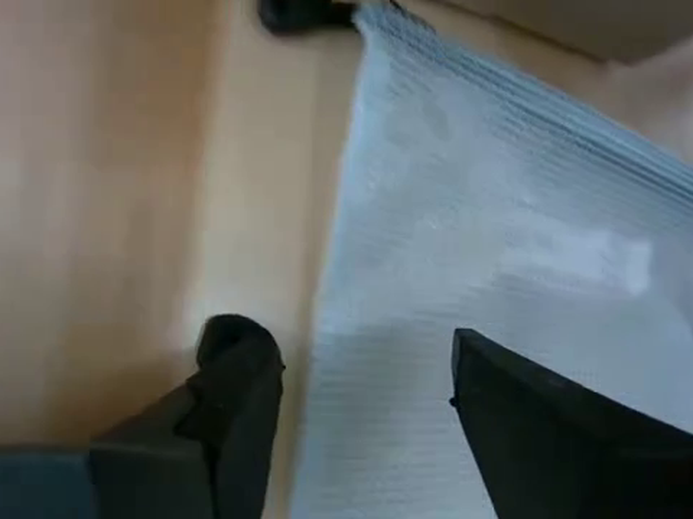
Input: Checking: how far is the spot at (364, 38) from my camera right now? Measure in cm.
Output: 12
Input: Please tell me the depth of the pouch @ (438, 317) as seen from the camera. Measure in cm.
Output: 13
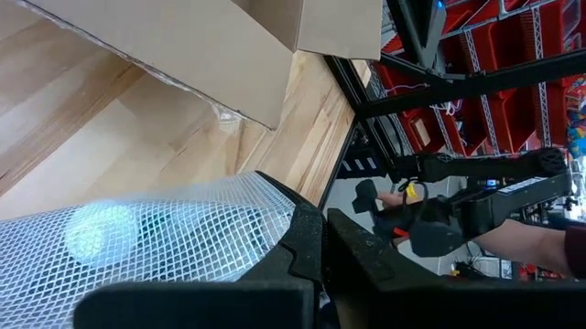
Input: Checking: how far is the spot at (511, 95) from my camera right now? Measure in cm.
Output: 217
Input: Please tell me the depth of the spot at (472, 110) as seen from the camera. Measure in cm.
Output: 236
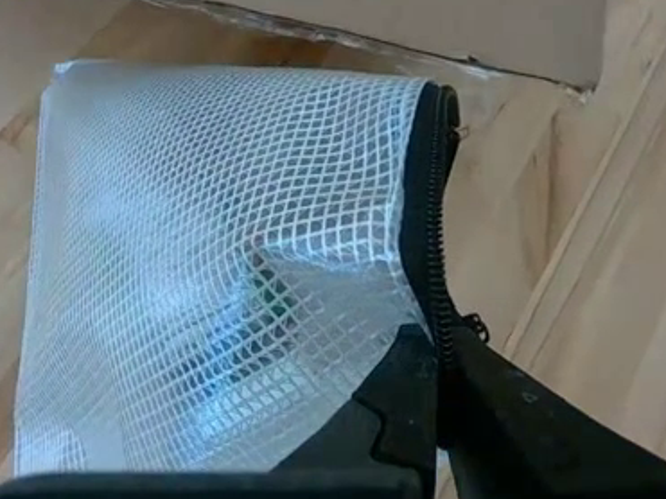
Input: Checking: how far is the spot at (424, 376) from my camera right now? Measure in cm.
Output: 8
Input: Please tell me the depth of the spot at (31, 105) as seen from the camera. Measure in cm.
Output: 29
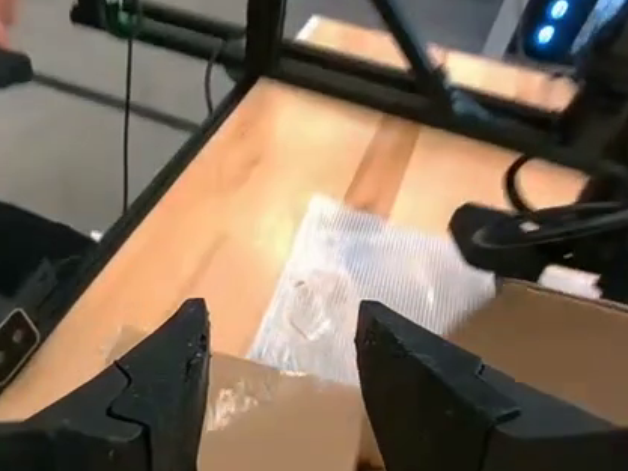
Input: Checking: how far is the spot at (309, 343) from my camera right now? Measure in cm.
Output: 37
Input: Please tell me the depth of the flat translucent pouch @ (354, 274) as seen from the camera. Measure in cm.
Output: 41
